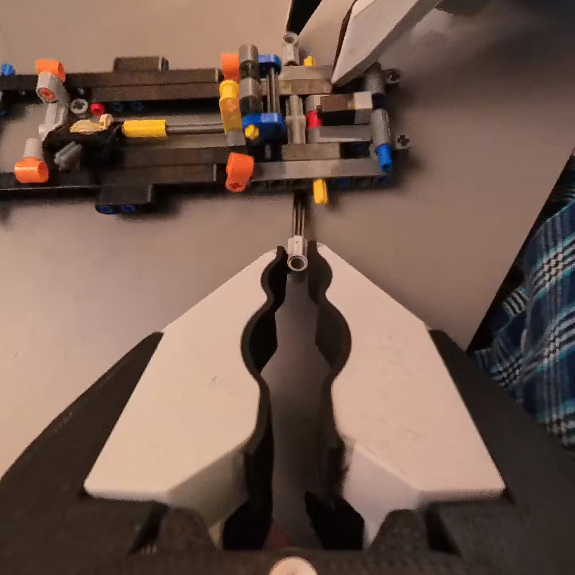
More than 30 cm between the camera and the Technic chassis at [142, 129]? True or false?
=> false
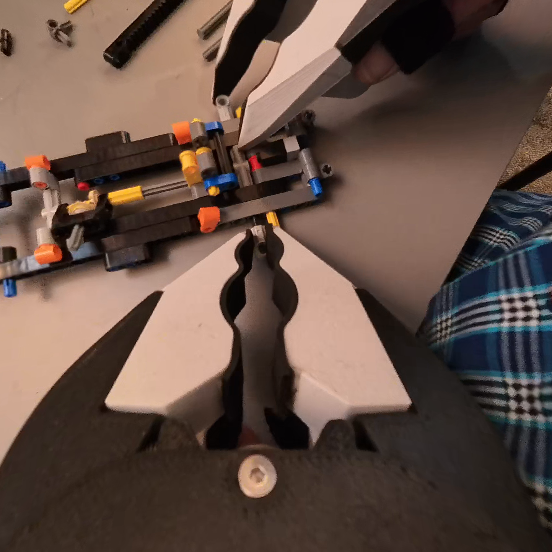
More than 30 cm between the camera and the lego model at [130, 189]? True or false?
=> false
